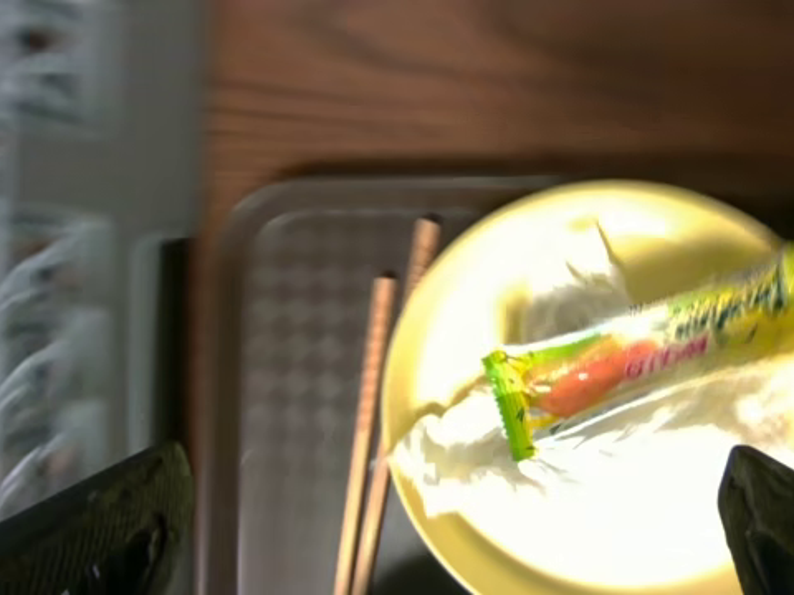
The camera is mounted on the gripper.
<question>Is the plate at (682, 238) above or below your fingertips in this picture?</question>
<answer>Above</answer>
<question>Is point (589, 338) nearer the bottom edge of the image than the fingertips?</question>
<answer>No</answer>
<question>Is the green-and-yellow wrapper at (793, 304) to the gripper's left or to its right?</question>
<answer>Right</answer>
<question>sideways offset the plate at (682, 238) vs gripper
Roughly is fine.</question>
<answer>Right: 4 inches</answer>
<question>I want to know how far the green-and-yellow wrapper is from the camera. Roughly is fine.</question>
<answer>7 inches</answer>
